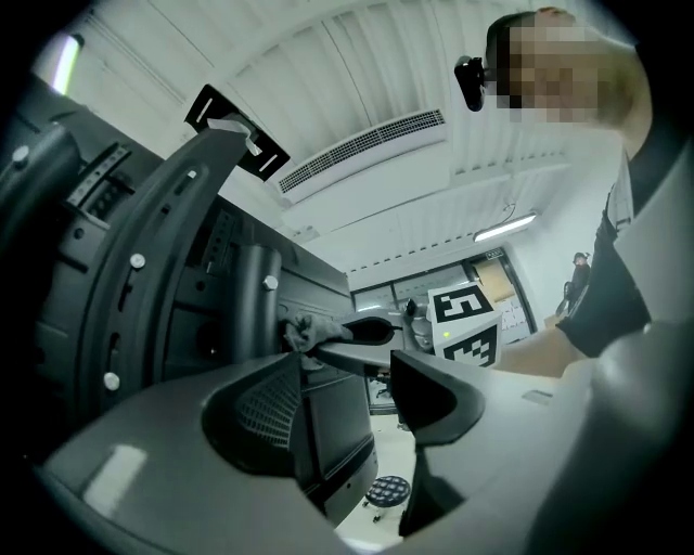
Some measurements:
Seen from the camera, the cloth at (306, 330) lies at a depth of 16.4 cm.
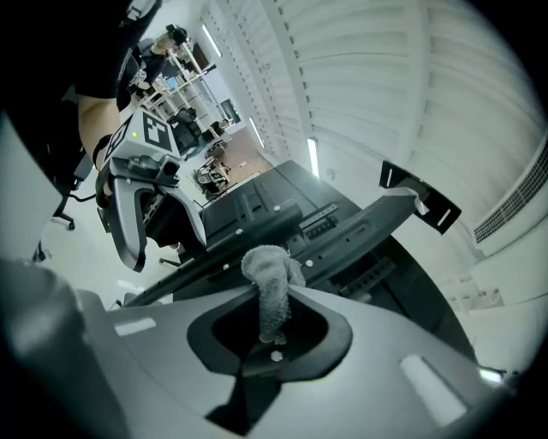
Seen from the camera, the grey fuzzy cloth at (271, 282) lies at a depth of 9.2 cm.
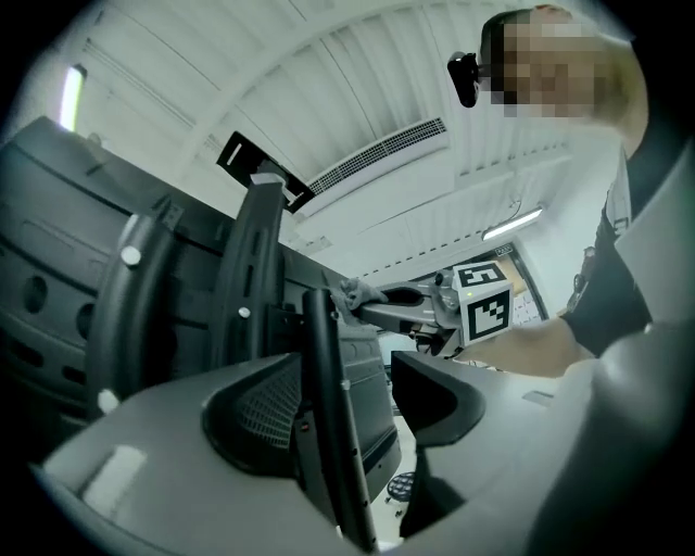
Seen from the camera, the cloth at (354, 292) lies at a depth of 20.1 cm.
